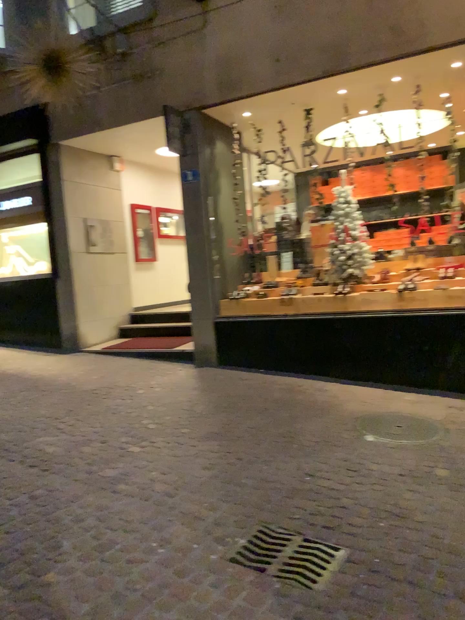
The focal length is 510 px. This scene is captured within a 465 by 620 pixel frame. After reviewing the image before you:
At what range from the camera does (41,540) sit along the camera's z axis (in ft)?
8.39

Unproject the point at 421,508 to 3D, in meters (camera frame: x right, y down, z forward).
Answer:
(1.06, 1.14, 2.86)

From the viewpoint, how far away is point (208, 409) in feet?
15.3

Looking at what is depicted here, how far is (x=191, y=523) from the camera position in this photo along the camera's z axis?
274 centimetres

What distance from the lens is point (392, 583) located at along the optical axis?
2250 mm

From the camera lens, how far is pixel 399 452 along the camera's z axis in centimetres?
362

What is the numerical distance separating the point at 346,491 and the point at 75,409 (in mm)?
2618

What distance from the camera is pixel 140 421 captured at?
4.32 meters

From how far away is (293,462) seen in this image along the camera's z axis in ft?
11.4

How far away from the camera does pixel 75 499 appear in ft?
9.82

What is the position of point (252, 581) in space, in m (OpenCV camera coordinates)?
(0.09, 1.23, 2.28)

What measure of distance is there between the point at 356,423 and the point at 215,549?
6.75ft

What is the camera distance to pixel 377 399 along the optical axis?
16.2 ft

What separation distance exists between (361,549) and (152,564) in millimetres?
1000

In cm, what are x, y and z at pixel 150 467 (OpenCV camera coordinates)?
(-54, 110, 342)
